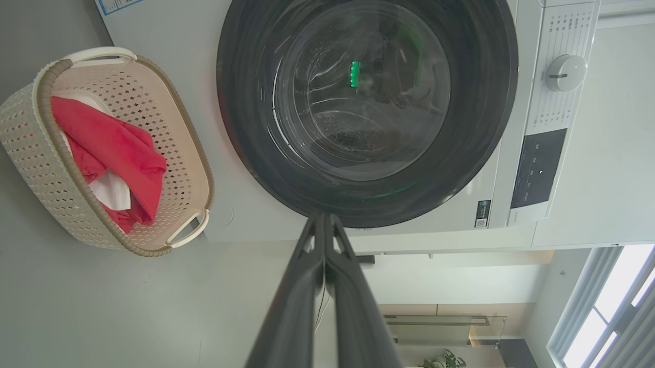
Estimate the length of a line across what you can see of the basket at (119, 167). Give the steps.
Physical size ≈ 26.6 cm
Edges: (54, 62), (170, 250)
Size in the image = sqrt((170 - 54)^2 + (250 - 62)^2) = 221 px
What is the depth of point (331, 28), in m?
0.39
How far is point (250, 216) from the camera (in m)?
0.56
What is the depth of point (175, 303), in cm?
53.4
